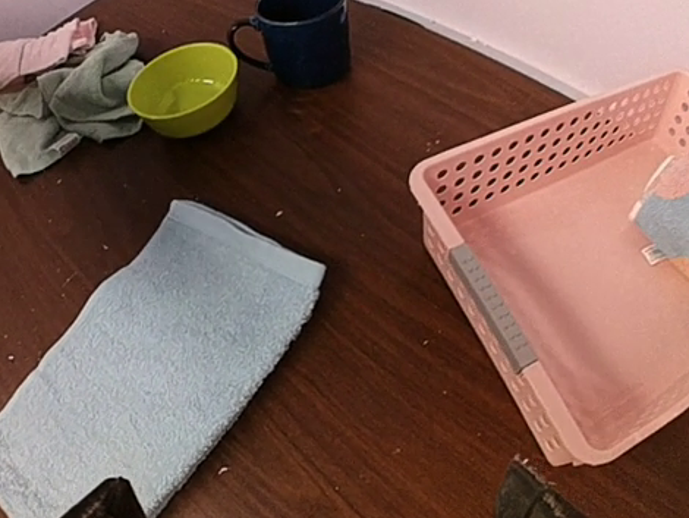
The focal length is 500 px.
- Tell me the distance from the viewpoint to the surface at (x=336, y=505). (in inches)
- It's about 11.2 inches away.
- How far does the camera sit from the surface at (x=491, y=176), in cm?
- The surface at (x=491, y=176) sits about 34.7 centimeters away.
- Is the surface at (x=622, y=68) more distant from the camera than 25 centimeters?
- yep
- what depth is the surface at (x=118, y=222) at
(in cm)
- Roughly 41.7 centimeters.
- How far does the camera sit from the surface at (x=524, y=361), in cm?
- Close to 23.9 centimeters.
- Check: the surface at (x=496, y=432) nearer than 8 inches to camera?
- nope
